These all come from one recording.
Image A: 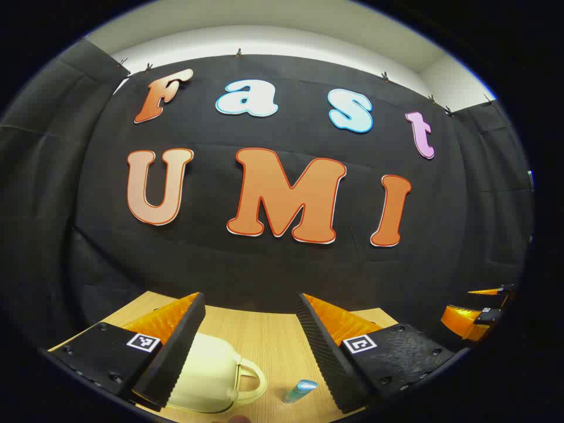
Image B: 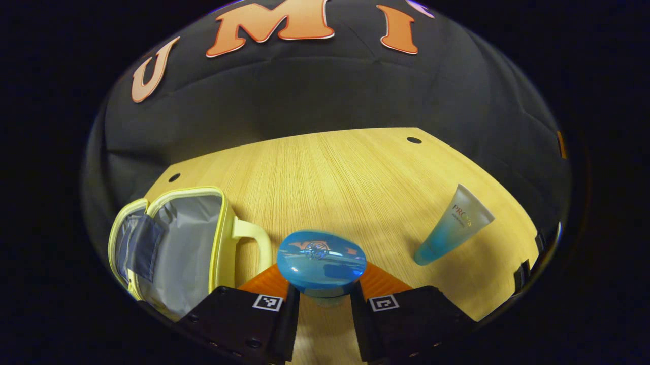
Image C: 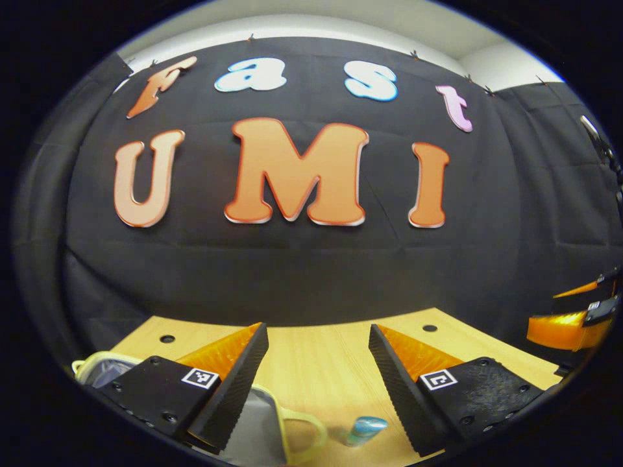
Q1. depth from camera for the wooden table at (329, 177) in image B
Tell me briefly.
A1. Around 35.2cm.

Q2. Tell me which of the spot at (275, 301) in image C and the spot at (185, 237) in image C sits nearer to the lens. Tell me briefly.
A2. The spot at (185, 237) in image C, it seems.

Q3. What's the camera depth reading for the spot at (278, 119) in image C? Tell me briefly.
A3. About 49.4cm.

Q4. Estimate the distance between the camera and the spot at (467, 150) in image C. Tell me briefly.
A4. About 60.7cm.

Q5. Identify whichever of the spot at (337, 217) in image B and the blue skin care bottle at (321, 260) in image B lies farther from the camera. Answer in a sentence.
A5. The more distant is the spot at (337, 217) in image B.

